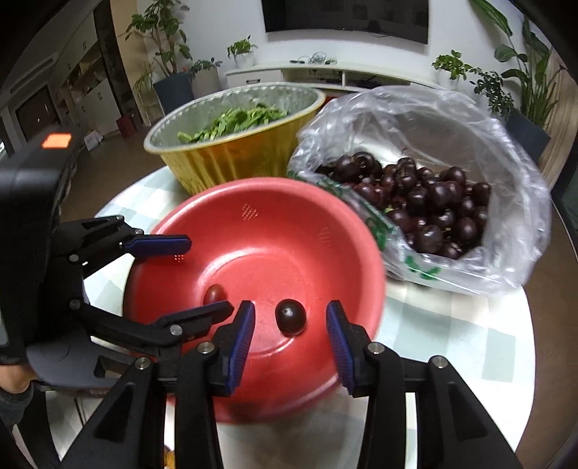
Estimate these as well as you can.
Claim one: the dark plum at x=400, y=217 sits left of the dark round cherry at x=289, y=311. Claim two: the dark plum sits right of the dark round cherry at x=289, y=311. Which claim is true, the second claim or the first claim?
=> the second claim
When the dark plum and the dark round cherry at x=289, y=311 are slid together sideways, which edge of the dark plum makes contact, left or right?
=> left
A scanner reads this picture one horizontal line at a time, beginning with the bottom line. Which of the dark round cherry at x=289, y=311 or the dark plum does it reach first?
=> the dark round cherry
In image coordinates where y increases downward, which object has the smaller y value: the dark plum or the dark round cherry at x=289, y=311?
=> the dark plum
